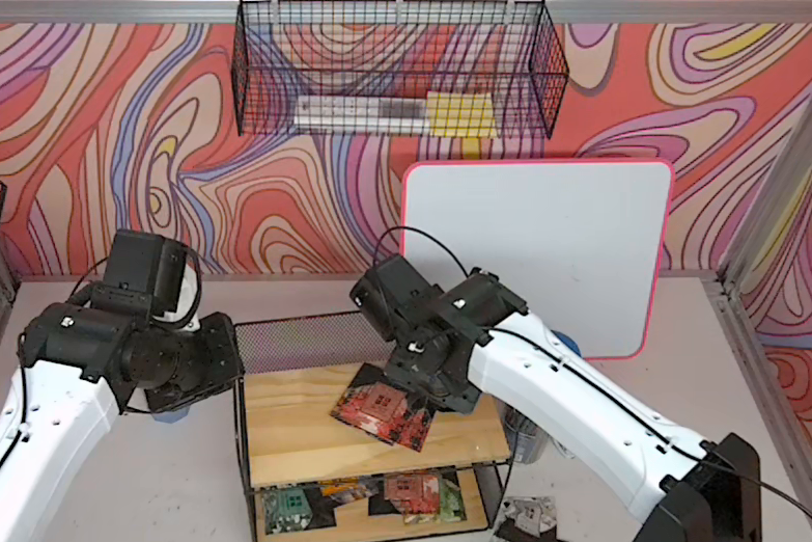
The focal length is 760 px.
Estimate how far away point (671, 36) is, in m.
0.97
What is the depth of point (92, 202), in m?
1.15
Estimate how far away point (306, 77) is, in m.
1.01
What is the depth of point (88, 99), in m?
1.03
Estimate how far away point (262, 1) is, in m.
0.89
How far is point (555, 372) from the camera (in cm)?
57.8
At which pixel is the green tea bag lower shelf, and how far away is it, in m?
(287, 509), 0.946 m
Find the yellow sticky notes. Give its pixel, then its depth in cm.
(448, 107), 92.4 cm
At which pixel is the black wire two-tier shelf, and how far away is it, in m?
(316, 477), 0.803 m
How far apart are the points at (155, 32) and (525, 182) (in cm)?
50.3
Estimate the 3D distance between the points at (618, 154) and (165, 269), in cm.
76.2
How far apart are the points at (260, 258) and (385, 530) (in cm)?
50.9
